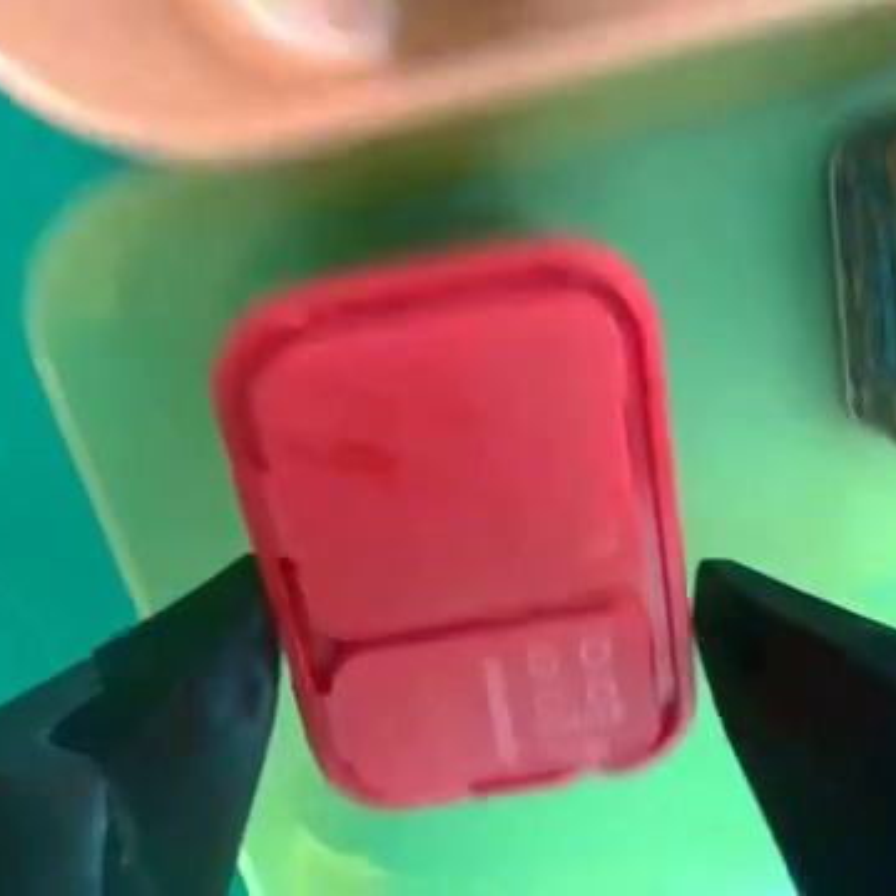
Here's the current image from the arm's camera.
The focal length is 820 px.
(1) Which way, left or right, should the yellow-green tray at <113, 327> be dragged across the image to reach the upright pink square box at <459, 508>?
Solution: right
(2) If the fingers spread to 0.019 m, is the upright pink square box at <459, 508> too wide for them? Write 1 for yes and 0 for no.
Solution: 1
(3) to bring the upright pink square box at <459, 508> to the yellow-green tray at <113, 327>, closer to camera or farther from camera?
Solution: farther
